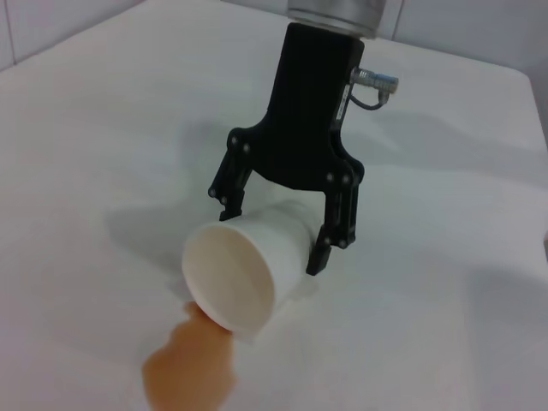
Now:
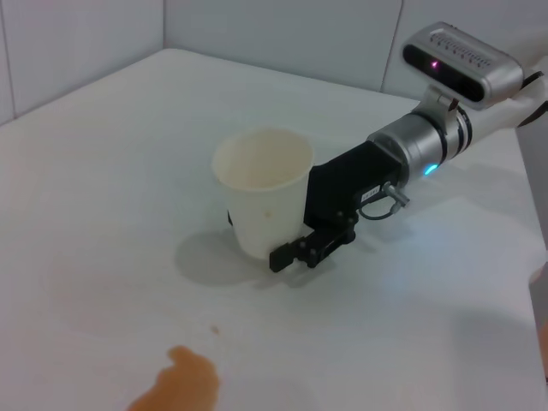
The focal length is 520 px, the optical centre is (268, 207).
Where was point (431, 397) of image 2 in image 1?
[445, 356]
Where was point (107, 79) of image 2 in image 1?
[108, 23]
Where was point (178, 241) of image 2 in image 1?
[188, 195]
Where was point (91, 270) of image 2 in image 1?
[100, 223]
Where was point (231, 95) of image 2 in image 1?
[238, 42]
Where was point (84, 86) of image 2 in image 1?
[85, 30]
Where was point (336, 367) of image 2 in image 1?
[351, 325]
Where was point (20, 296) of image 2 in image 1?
[29, 250]
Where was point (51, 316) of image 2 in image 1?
[62, 270]
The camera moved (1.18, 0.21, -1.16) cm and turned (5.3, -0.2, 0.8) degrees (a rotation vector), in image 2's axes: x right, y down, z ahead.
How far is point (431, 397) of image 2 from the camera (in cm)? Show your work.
Match in image 1: (445, 356)
Lens distortion: small
With the camera's turn undone = (445, 356) rotated by (-5.3, 0.2, -0.8) degrees = (455, 407)
Shift in x = 455 - 431 = 24 px
Pixels from centre = 455 - 268 = 187 px
Depth = (focal length · move right - pixels from centre · move ahead) / shift = (520 · 1.18 - 187 · (-1.16)) / 24 = (613.6 - (-216.92)) / 24 = 830.52 / 24 = 34.6 cm
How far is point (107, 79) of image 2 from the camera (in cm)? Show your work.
Match in image 1: (108, 23)
Lens distortion: small
With the camera's turn undone = (108, 23) rotated by (-5.3, 0.2, -0.8) degrees = (112, 78)
Shift in x = 112 - 107 = 5 px, too small to triangulate
Depth by eye ≈ 75.5 cm
